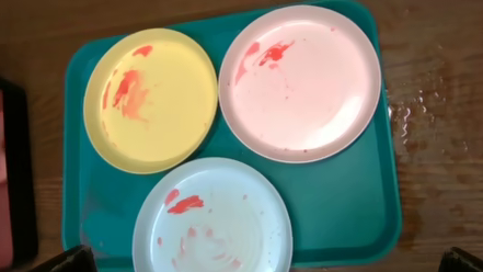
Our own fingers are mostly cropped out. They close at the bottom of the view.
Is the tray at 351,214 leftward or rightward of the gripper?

right

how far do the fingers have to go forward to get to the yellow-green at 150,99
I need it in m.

about 0.366 m

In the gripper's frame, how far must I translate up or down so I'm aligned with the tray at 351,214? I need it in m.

0.171 m down

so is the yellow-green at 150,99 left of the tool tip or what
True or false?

true

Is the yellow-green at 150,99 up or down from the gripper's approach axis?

down

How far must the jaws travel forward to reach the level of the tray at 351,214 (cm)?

about 24.8 cm

